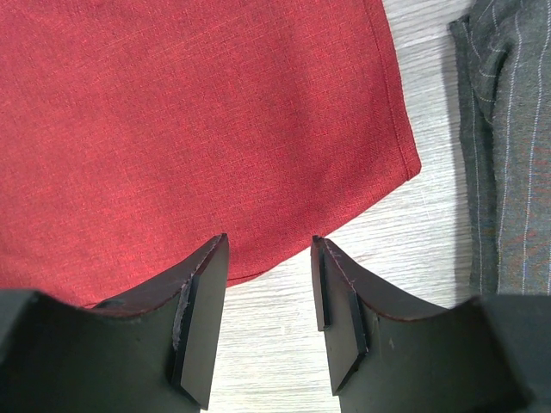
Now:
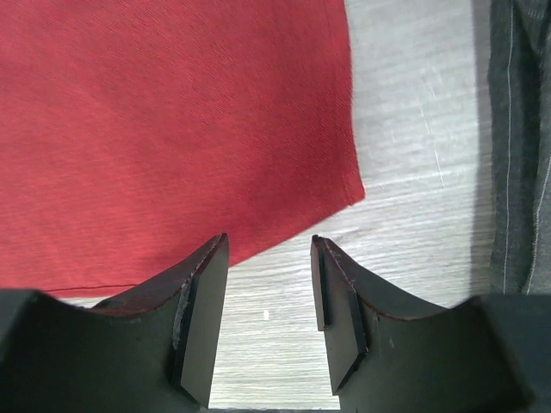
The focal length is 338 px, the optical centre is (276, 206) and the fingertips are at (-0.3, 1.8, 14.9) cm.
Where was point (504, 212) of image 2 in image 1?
[477, 241]
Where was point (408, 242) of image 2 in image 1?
[403, 265]
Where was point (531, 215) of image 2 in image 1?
[495, 243]
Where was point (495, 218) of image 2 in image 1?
[471, 245]
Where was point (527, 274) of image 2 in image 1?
[495, 290]
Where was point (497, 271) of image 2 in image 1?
[474, 288]
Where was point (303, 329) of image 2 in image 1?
[315, 342]
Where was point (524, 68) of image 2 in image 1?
[484, 132]
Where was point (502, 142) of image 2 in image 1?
[472, 185]
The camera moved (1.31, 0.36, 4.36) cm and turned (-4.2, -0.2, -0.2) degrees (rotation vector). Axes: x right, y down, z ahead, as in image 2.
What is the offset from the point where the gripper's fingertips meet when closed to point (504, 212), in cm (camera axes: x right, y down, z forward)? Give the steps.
In image 1: (477, 241)
Lens distortion: small
With the camera's turn undone = (477, 241) rotated by (4.2, 0.2, 0.2) degrees = (478, 217)
Disparity in x = 478 - 504 = -26 px
Pixels from centre = 478 - 276 = 202 px
Depth = (focal length · move right - pixels from centre · move ahead) / disparity = (338 · 1.31 - 202 · 4.36) / (-26) = (442.78 - 880.72) / (-26) = -437.94 / (-26) = 16.8 cm
Right of the camera = (x - centre x) · depth / focal length = (504 - 276) · 16.8 / 338 = 11.3 cm
Down from the camera = (y - centre y) · depth / focal length = (212 - 206) · 16.8 / 338 = 0.3 cm
From the fingertips = (right, down, depth) - fingertips = (11.3, 0.3, 16.8) - (-0.3, 1.8, 14.9) = (11.6, -1.5, 1.9) cm
Between the fingers? no
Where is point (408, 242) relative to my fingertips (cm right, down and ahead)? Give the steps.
In image 1: (403, 265)
Lens distortion: small
With the camera's turn undone = (403, 265) rotated by (4.2, 0.2, 0.2) degrees = (403, 240)
Disparity in x = 403 - 408 = -5 px, too small to triangulate
Depth ≈ 20.0 cm
Right of the camera = (x - centre x) · depth / focal length = (408 - 276) · 20.0 / 338 = 7.8 cm
Down from the camera = (y - centre y) · depth / focal length = (242 - 206) · 20.0 / 338 = 2.1 cm
From the fingertips = (right, down, depth) - fingertips = (7.8, 2.1, 20.0) - (-0.3, 1.8, 14.9) = (8.1, 0.3, 5.1) cm
Between the fingers? no
